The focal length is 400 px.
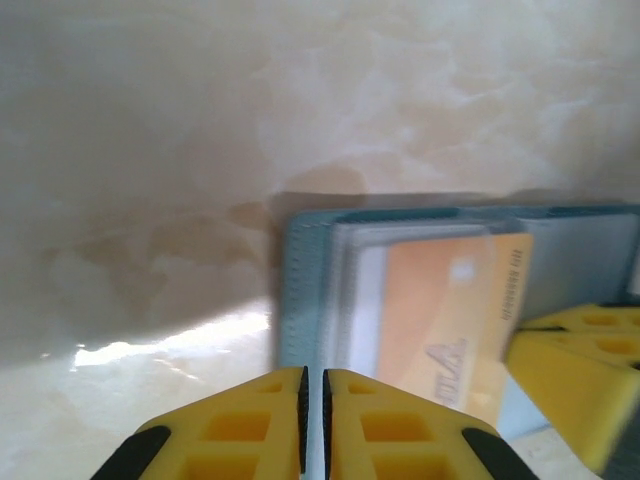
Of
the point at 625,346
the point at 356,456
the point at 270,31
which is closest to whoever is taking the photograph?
the point at 356,456

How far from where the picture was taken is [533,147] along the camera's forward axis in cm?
13.4

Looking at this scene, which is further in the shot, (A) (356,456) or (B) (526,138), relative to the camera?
(B) (526,138)

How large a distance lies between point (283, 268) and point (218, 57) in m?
0.06

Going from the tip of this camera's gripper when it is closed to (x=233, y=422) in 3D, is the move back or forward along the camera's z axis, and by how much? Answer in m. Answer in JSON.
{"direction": "back", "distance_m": 0.022}

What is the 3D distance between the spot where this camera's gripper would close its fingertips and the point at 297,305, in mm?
28

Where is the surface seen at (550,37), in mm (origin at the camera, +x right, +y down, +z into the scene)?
(75, -65, 124)

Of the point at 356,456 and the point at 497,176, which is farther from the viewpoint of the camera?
the point at 497,176

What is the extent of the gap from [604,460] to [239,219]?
122 millimetres

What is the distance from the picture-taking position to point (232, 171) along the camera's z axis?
0.10m

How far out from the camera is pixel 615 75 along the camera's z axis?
139mm

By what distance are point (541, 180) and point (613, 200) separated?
45 mm

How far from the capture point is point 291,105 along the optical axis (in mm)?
100

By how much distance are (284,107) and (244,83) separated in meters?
0.01

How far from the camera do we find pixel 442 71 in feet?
0.37

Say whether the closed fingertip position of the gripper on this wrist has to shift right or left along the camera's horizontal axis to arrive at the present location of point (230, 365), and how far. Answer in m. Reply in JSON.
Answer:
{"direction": "left", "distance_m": 0.025}

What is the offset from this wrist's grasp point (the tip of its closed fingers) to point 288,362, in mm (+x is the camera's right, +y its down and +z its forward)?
(-8, 2, 28)

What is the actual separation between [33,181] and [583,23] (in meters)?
0.17

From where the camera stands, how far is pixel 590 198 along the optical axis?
0.502ft

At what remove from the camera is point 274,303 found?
0.12m

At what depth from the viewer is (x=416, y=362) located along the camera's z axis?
4.95 inches

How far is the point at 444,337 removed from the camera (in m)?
0.13

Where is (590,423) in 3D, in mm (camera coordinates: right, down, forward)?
(79, 51, 111)

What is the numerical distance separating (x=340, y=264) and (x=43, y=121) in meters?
0.08

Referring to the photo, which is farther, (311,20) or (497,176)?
(497,176)

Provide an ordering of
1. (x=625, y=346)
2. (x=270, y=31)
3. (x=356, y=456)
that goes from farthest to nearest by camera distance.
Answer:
(x=625, y=346), (x=270, y=31), (x=356, y=456)

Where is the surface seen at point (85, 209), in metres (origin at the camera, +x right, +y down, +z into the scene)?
(-0.053, -0.008, 0.090)
